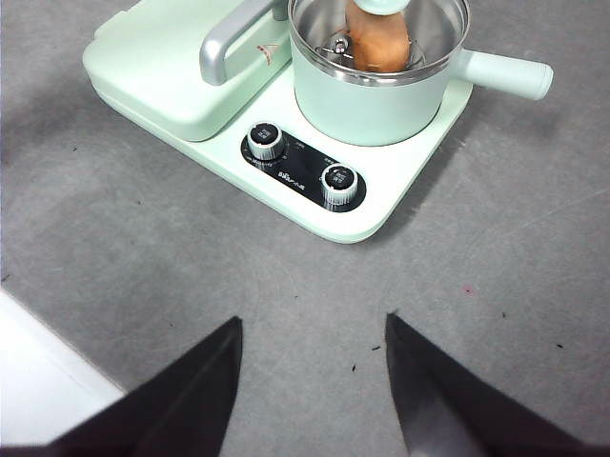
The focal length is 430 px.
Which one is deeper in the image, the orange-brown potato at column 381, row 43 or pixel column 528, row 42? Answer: pixel column 528, row 42
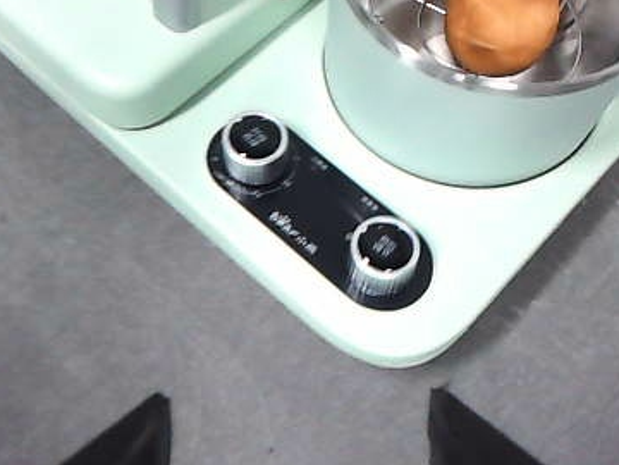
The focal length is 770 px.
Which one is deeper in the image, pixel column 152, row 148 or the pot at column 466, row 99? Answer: pixel column 152, row 148
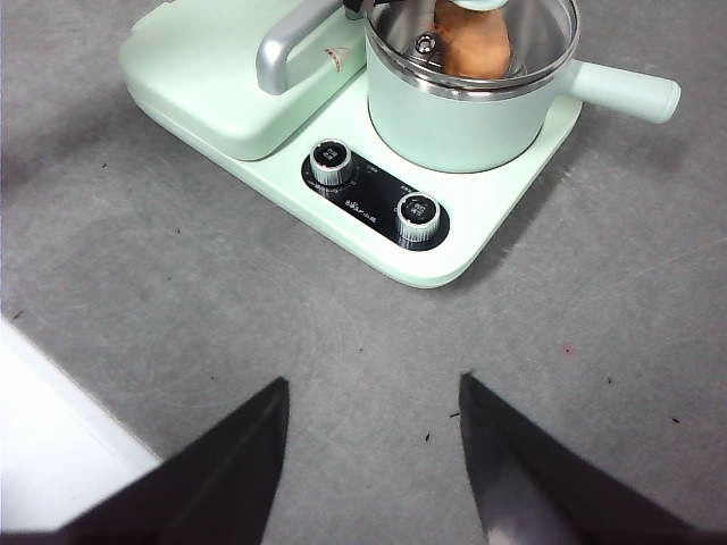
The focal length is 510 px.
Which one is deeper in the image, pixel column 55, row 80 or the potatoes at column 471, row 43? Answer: pixel column 55, row 80
